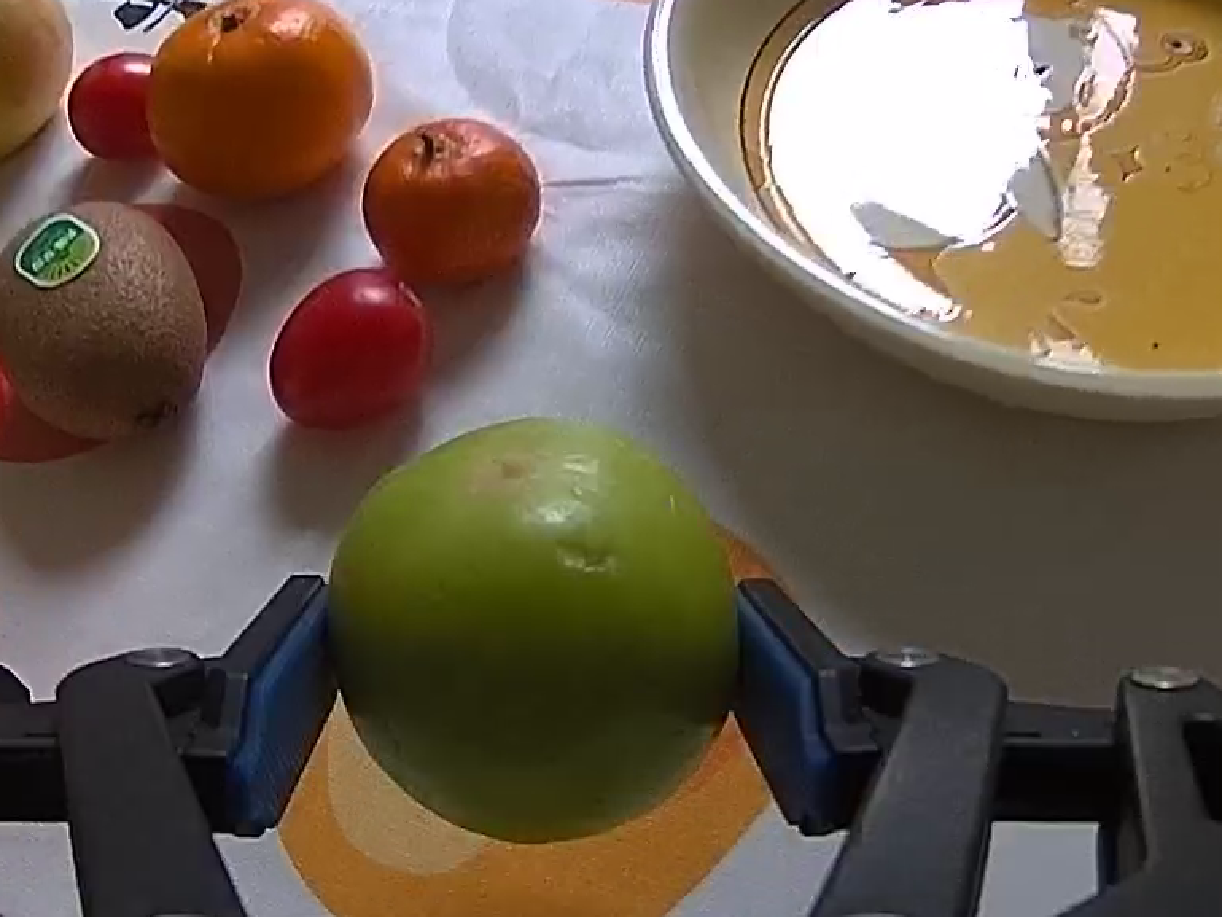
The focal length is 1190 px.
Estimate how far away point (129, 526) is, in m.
0.242
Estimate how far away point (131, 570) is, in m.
0.234
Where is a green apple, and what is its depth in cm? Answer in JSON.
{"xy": [532, 616], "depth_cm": 11.4}
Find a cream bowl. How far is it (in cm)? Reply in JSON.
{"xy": [1062, 387], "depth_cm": 18.1}
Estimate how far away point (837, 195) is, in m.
0.256
